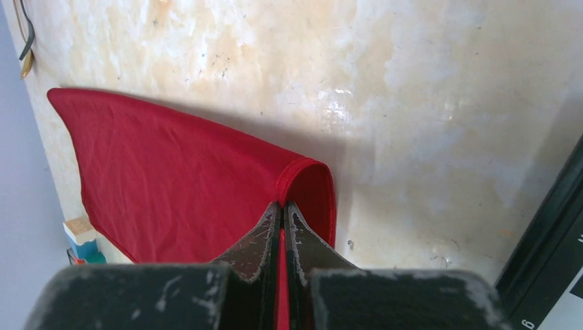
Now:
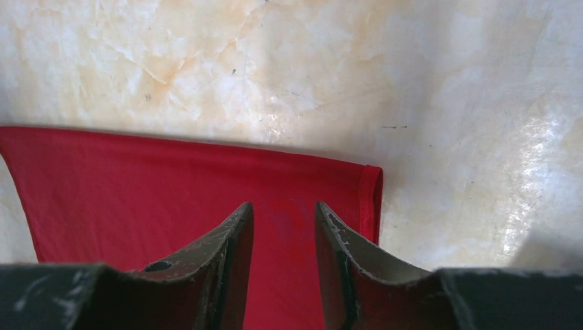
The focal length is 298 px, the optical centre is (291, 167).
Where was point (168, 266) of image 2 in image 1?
on the gripper
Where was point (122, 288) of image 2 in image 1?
on the gripper
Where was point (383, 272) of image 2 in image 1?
on the gripper
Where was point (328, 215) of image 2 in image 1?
on the gripper
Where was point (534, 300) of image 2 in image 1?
on the gripper
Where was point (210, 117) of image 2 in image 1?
[202, 28]
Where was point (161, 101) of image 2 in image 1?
[165, 23]
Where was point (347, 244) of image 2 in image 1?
on the gripper
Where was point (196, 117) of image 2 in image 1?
[192, 32]
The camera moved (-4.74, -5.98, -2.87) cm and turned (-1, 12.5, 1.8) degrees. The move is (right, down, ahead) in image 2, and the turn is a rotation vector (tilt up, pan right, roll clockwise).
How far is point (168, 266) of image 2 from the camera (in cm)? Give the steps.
Same point in image 1: it moves with the camera, so can't triangulate
Depth by eye ~ 7.3 cm
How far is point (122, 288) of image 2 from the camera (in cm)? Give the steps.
Same point in image 1: it moves with the camera, so can't triangulate
Depth by eye ~ 3.7 cm
